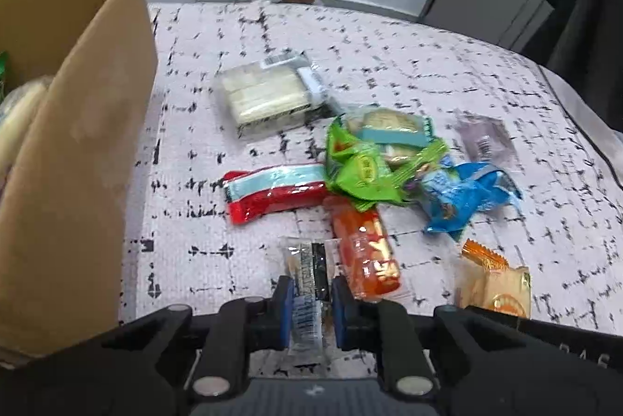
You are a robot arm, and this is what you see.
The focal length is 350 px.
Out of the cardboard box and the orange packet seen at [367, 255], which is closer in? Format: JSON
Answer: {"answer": "cardboard box"}
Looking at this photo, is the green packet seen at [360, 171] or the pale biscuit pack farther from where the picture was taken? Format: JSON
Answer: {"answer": "pale biscuit pack"}
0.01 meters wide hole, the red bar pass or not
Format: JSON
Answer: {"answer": false}
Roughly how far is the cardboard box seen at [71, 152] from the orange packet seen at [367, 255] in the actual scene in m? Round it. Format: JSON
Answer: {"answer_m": 0.14}
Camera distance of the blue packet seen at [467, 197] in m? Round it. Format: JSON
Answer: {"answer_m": 0.19}
